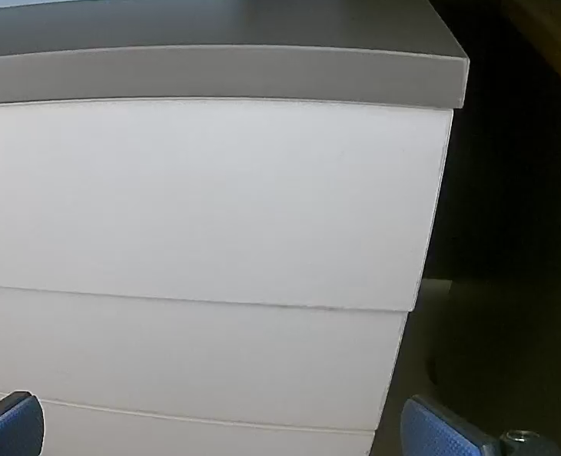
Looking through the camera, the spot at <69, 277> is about 0.33 metres away.
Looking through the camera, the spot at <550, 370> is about 0.38 metres away.
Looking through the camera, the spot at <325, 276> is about 0.31 metres away.
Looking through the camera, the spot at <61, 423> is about 0.44 metres away.
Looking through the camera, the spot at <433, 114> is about 0.25 metres away.
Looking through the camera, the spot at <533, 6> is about 0.44 metres away.
